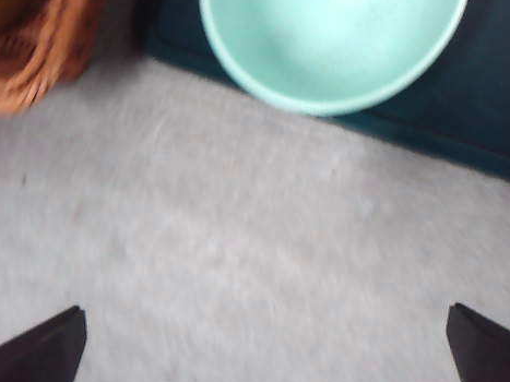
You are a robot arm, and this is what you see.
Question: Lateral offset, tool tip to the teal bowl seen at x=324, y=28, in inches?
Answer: 1.2 in to the right

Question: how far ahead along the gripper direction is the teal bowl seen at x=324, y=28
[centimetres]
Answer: 18.5 cm

